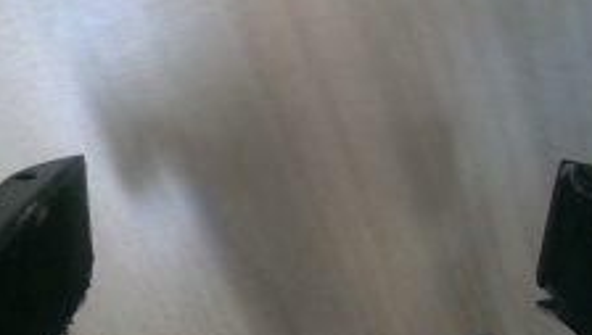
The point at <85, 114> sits twelve centimetres from the camera.
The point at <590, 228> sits nine centimetres from the camera.
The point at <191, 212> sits twelve centimetres from the camera.
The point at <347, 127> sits twelve centimetres from the camera.
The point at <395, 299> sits thirteen centimetres from the camera.
